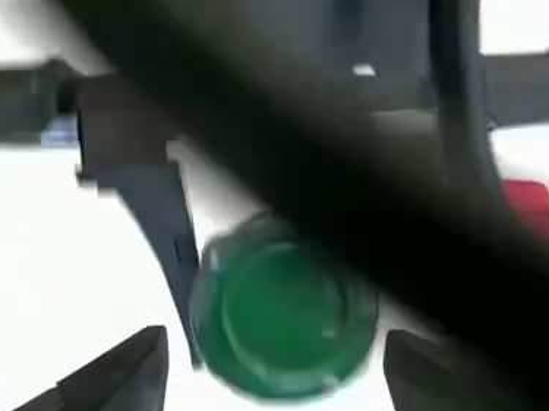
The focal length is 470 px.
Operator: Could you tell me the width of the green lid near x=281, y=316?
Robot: roughly 0.045 metres
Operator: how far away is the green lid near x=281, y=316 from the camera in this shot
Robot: roughly 0.112 metres
